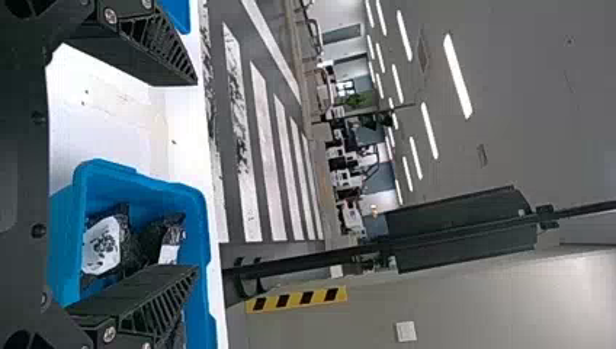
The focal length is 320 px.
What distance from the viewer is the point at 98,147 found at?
431 mm

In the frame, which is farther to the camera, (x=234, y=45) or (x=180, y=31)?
(x=234, y=45)

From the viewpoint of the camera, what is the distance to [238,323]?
2.291 meters

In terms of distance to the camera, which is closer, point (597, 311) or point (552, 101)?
point (597, 311)

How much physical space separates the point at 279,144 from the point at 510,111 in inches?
113.39

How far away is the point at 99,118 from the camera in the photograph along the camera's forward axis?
0.446 meters

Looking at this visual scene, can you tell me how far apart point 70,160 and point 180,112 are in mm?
292

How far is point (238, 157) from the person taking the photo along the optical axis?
2.976 m

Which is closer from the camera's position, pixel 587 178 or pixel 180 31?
pixel 180 31

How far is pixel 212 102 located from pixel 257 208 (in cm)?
115.0

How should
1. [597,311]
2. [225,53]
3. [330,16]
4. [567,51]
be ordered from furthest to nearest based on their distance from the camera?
[330,16], [225,53], [567,51], [597,311]

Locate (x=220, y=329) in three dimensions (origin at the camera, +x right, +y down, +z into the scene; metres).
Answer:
(-0.185, 0.313, 0.627)

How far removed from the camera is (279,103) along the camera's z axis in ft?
16.745

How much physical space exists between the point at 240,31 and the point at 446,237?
3.397 meters

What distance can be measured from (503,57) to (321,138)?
472.8cm

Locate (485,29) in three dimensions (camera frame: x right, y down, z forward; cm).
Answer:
(194.0, -160.6, 350.7)

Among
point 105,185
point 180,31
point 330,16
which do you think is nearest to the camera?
point 105,185

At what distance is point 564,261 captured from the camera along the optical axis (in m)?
2.092

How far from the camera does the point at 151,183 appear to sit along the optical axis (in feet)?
1.377

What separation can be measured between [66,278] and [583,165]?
3.108 metres

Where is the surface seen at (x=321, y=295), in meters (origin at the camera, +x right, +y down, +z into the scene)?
(0.067, 0.923, 2.363)

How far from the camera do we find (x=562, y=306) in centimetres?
204.1

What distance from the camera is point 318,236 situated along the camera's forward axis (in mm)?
6257
